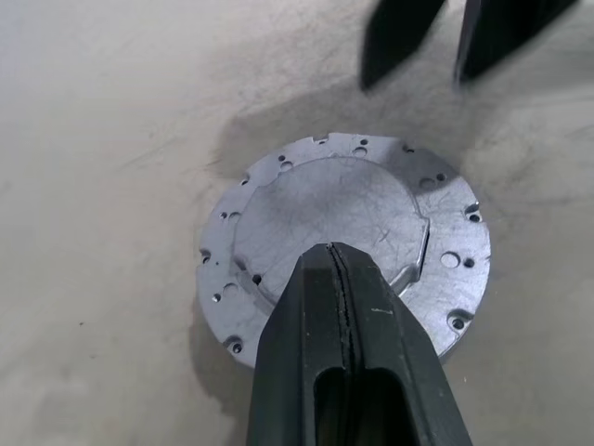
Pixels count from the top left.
estimated depth of the silvery round lid at pixel [344, 209] (centimeters)	12
the silvery round lid at pixel [344, 209]–point [525, 321] distance (centimeters)	7
depth reading for point [189, 387] (centimeters)	13
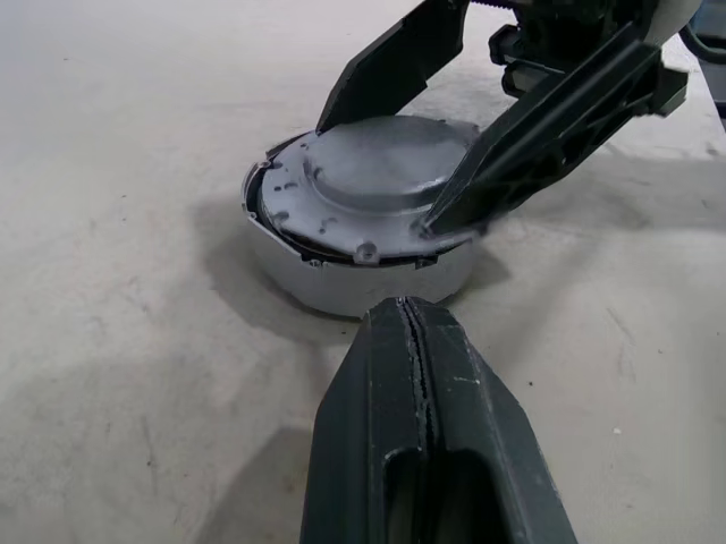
estimated depth of the motor housing at pixel [351, 285] (centimeters)	14
point [41, 364]–the motor housing at pixel [351, 285] distance (centimeters)	11
depth reading for point [449, 288] (centimeters)	15
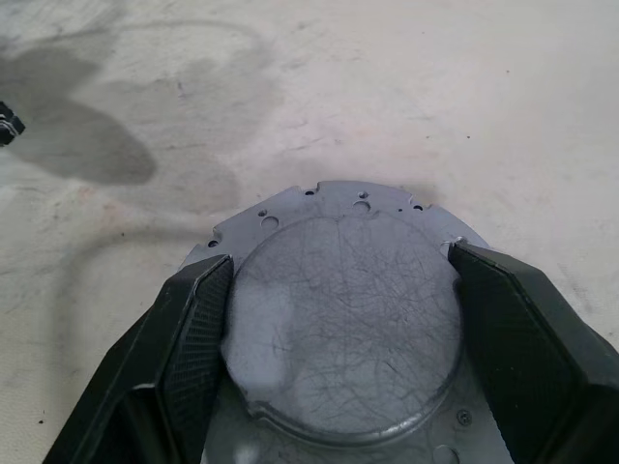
estimated depth of the raised round lid at pixel [343, 324] (centimeters)	9
the raised round lid at pixel [343, 324]–point [200, 175] distance (centimeters)	10
depth reading for point [53, 232] (centimeters)	15
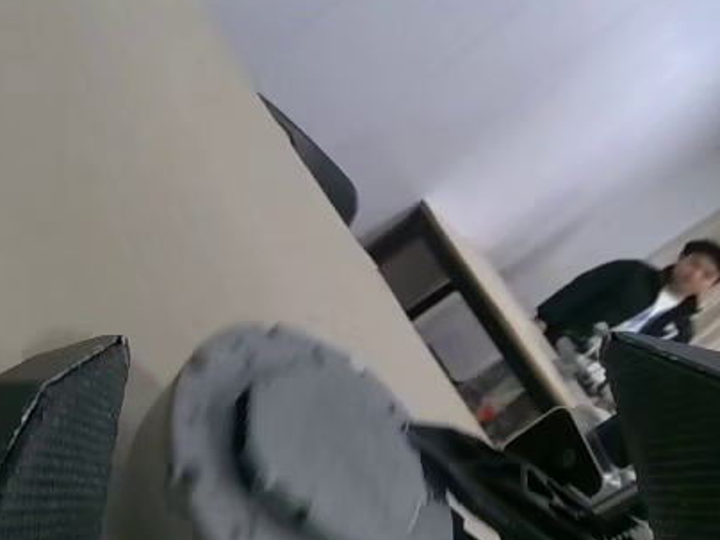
estimated depth of the lid at pixel [303, 469] (centimeters)	16
point [90, 480]–the lid at pixel [303, 469] distance (centimeters)	8
depth reading for point [277, 515] (centimeters)	16
